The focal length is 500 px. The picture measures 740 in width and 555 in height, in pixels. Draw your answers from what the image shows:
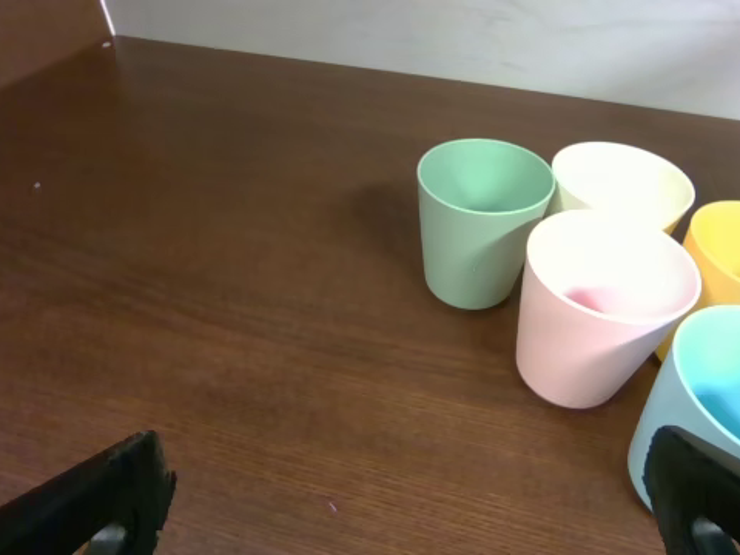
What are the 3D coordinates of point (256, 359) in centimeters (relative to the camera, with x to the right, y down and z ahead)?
(-6.3, 4.7, 28.9)

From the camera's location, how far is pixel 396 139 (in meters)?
0.473

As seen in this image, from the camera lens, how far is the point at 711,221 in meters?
0.248

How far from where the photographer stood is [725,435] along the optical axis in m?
0.156

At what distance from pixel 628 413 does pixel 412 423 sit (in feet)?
0.382

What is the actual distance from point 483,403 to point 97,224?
0.304m

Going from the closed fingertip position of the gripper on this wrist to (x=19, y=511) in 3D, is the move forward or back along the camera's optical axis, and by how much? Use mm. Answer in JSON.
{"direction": "back", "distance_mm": 27}

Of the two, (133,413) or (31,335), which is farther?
(31,335)

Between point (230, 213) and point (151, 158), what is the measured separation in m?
0.117

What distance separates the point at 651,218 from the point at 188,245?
0.304 meters

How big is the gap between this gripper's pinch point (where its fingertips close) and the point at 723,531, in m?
0.052

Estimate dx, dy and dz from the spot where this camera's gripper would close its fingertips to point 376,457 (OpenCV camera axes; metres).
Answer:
(-0.004, 0.054, 0.149)

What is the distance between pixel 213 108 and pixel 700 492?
0.534 meters

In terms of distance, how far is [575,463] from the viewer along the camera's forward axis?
0.779ft

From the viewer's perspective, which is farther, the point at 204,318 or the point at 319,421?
the point at 204,318

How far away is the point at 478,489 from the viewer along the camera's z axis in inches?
9.08

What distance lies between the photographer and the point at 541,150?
45.8 centimetres

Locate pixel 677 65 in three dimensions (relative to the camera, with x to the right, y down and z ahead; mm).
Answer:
(321, -221, 492)

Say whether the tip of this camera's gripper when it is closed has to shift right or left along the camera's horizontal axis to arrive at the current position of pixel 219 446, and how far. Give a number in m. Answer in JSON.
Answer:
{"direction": "left", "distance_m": 0.080}

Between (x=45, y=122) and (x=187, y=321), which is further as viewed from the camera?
(x=45, y=122)

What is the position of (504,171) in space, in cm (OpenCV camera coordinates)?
(8.2, -6.4, 29.9)

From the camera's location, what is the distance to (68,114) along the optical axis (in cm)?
51.1

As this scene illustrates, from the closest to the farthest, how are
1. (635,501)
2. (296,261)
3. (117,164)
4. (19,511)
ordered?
1. (19,511)
2. (635,501)
3. (296,261)
4. (117,164)

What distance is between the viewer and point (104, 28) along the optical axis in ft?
2.157

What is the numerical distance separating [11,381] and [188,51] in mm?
485

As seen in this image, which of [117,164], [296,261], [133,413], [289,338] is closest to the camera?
[133,413]

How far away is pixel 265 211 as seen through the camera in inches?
15.38
